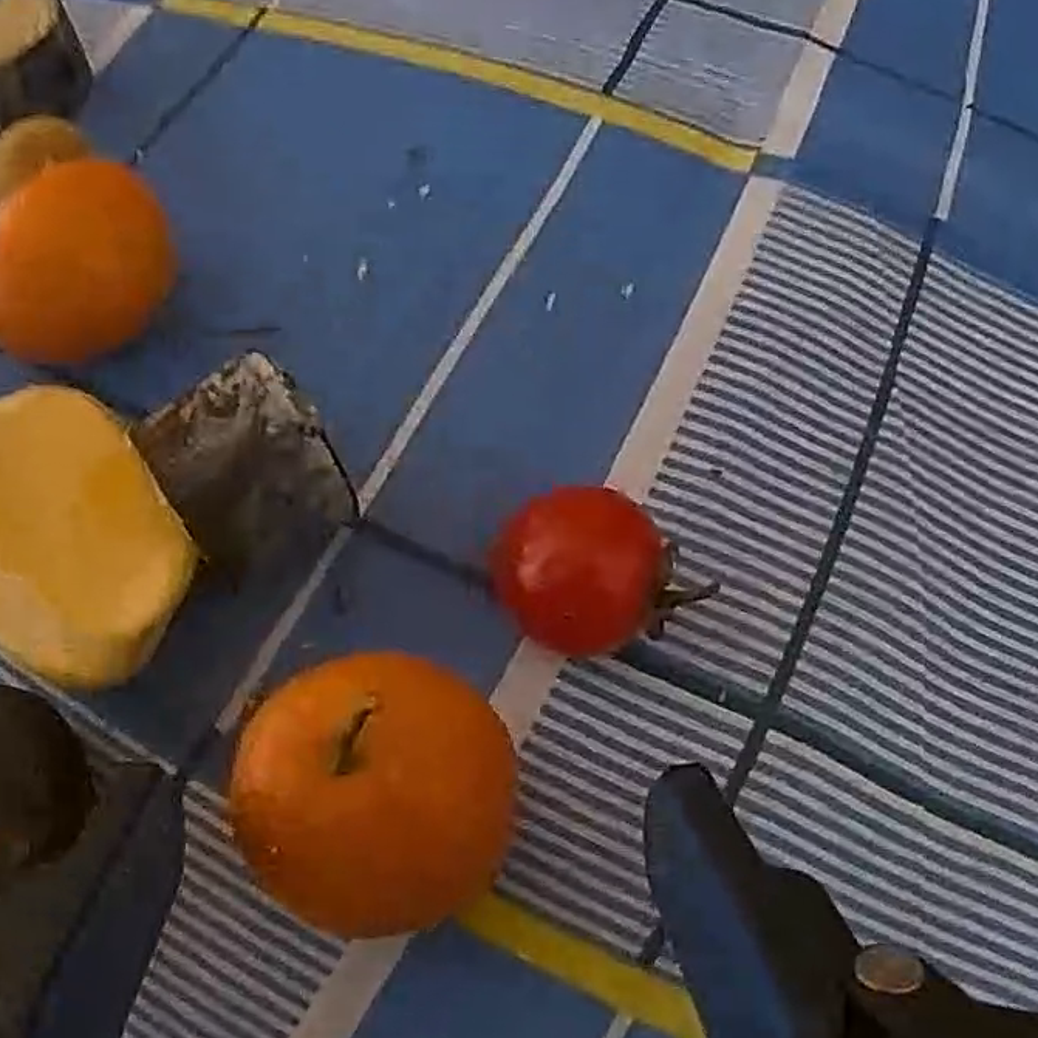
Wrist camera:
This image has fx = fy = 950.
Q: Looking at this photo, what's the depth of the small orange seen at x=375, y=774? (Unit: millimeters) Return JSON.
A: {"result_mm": 113}
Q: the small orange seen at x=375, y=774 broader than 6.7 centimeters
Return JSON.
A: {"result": false}
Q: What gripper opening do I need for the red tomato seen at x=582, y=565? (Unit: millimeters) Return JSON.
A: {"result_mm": 24}
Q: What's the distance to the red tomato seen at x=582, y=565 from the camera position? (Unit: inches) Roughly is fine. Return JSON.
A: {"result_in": 5}
